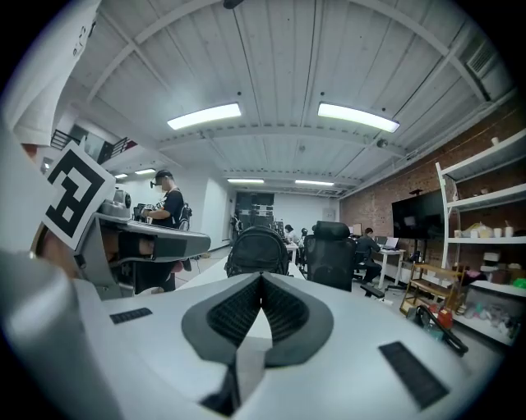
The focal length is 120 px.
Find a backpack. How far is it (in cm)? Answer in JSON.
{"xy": [256, 250], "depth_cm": 56.6}
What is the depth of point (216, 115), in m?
1.353
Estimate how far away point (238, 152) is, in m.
2.999
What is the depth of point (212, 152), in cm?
300.3
